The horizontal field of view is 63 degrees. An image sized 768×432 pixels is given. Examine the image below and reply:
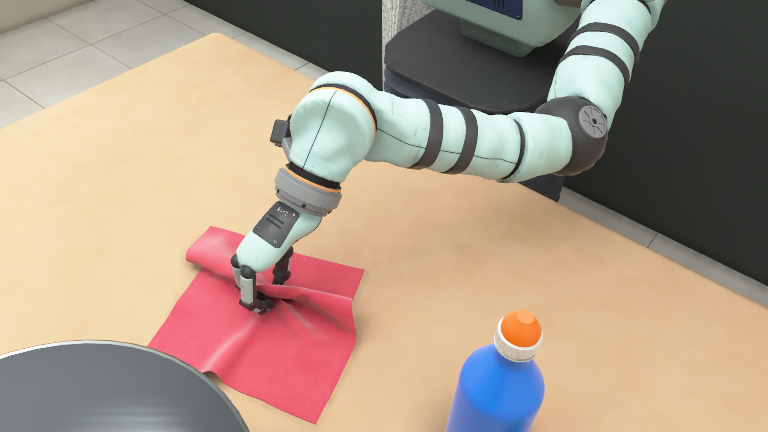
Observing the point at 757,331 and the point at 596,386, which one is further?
the point at 757,331

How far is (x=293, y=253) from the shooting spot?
71.8 cm

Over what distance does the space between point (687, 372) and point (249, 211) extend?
51.6 centimetres

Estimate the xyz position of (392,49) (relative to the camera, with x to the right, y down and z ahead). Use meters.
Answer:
(0.016, -0.308, 1.162)

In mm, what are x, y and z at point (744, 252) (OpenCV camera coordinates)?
(1017, 103, 1769)

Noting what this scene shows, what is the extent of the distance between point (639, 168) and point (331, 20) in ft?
3.94

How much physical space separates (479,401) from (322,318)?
0.763 feet

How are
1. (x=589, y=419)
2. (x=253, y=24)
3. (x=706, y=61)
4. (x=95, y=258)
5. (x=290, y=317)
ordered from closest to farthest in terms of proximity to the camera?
(x=589, y=419), (x=290, y=317), (x=95, y=258), (x=706, y=61), (x=253, y=24)

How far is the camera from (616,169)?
1886mm

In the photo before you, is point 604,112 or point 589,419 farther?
point 604,112

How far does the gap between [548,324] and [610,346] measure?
0.07 meters

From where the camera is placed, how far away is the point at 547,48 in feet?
3.88

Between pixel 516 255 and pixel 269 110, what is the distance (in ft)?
1.38

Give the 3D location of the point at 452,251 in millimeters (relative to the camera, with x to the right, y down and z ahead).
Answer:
(80, 42, 737)

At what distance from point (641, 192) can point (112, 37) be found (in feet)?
6.89

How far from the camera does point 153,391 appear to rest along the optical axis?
46.1 centimetres

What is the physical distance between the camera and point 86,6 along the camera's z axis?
2.73 meters

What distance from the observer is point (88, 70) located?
237.3 centimetres

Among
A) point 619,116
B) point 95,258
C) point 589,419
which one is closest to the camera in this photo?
point 589,419

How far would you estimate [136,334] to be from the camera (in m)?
0.63

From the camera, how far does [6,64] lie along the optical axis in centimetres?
237.0

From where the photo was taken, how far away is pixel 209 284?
67.9 cm

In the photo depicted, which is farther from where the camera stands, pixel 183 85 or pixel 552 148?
pixel 183 85
